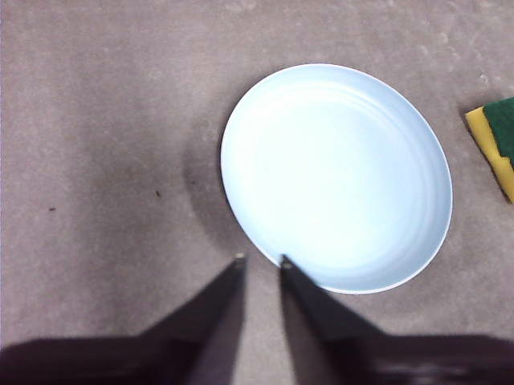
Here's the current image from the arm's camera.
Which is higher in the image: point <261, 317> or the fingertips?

the fingertips

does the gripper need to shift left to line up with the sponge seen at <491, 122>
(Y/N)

N

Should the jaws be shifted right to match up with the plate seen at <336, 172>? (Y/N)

Y

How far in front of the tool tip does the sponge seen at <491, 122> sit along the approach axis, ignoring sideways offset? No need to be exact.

25 centimeters

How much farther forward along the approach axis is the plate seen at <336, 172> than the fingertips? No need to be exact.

20 centimeters

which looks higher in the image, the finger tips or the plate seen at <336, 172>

the plate seen at <336, 172>

